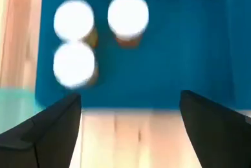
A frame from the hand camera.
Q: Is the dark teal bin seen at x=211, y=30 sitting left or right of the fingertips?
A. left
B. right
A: B.
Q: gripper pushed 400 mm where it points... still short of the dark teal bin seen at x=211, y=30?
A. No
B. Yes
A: A.
